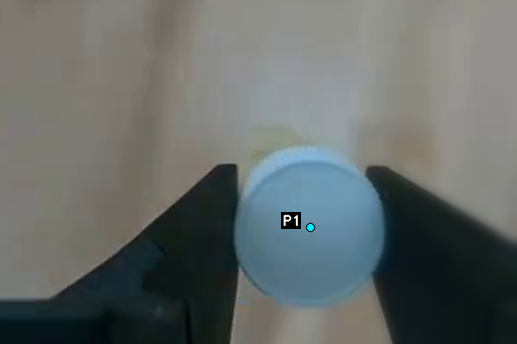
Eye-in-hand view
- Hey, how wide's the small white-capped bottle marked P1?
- 2.4 cm
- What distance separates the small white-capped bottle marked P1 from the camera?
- 8.9 cm
